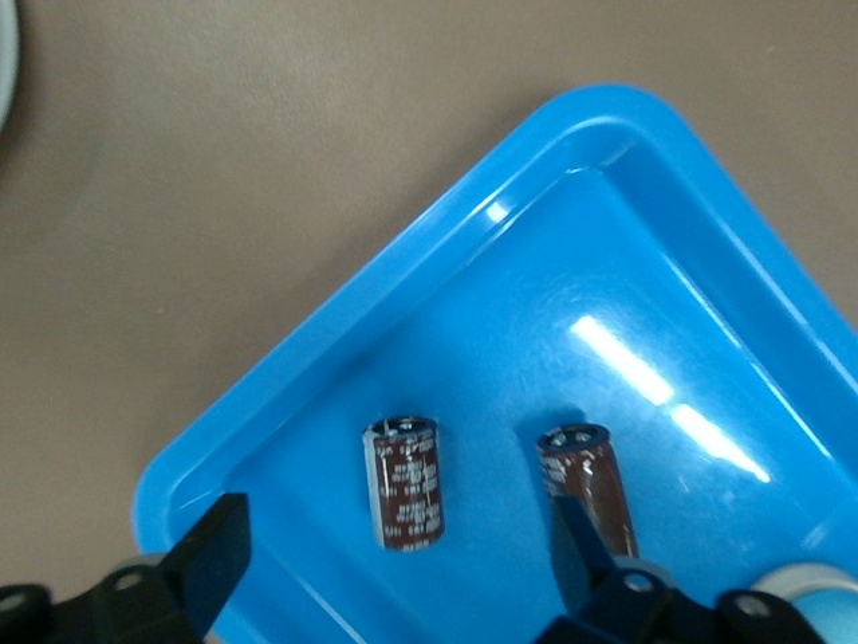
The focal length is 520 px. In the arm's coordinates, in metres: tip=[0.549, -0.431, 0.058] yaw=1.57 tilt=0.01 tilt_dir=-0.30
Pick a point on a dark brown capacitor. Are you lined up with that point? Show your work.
Dark brown capacitor: at (400, 446)
Where the gripper would land: (406, 481)
Error right in the picture ≈ -0.002 m
Error up in the picture ≈ 0.014 m
Picture right, in the arm's axes = (cos(yaw), sin(yaw)) = (cos(1.57), sin(1.57)) = (0.001, 1.000)
Picture up, in the arm's axes = (-sin(yaw), cos(yaw)) = (-1.000, 0.001)
Move = error right × picture right + error up × picture up = -0.002 × (0.001, 1.000) + 0.014 × (-1.000, 0.001) = (-0.014, -0.002) m
Goal = tip + move = (0.549, -0.431) + (-0.014, -0.002) = (0.535, -0.433) m
Length of the move = √((-0.014)² + (-0.002)²) = 0.014 m
Lined up (within 0.02 m)? 0.014 < 0.02, so yes
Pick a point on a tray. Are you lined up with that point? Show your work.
Tray: at (594, 278)
Where the gripper would land: (406, 481)
Error right in the picture ≈ 0.078 m
Error up in the picture ≈ 0.076 m
Picture right, in the arm's axes = (cos(yaw), sin(yaw)) = (cos(1.57), sin(1.57)) = (0.001, 1.000)
Picture up, in the arm's axes = (-sin(yaw), cos(yaw)) = (-1.000, 0.001)
Move = error right × picture right + error up × picture up = 0.078 × (0.001, 1.000) + 0.076 × (-1.000, 0.001) = (-0.076, 0.078) m
Goal = tip + move = (0.549, -0.431) + (-0.076, 0.078) = (0.473, -0.353) m
Length of the move = √((-0.076)² + 0.078²) = 0.109 m
Lined up (within 0.02 m)? 0.109 ≥ 0.02, so no
